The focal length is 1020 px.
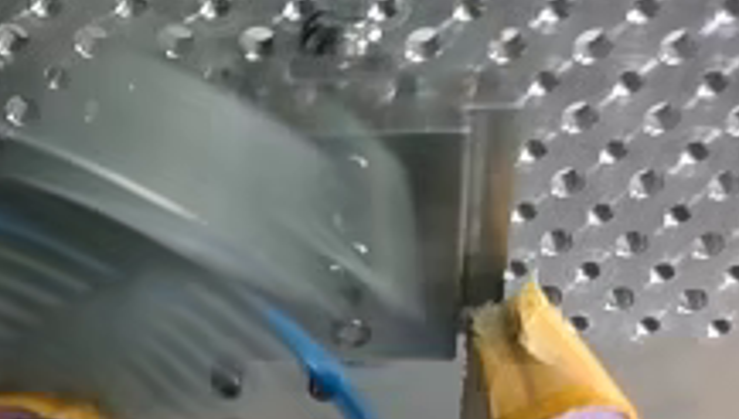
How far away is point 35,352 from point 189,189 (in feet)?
0.262

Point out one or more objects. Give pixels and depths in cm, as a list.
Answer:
- blurred ribbed metal connector (185, 250): 28.4 cm
- small square metal fixture plate (423, 250): 28.7 cm

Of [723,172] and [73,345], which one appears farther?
[73,345]

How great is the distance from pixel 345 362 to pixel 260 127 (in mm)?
87

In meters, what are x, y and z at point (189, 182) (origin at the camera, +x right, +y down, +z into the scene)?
(-0.048, -0.007, 0.270)

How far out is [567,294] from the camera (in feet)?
0.981

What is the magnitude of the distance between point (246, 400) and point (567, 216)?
0.115m

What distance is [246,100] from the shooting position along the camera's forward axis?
256mm

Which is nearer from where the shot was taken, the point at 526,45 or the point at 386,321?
the point at 526,45

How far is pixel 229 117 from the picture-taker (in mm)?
259

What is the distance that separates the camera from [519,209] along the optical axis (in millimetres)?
282

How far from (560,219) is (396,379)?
7.4 cm

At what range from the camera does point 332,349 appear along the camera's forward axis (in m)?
0.309

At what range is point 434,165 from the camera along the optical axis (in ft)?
0.887

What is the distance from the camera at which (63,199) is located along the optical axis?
10.72 inches

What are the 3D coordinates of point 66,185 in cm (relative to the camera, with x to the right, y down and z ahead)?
(-8.1, -0.6, 26.9)

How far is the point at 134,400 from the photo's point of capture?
1.050 feet
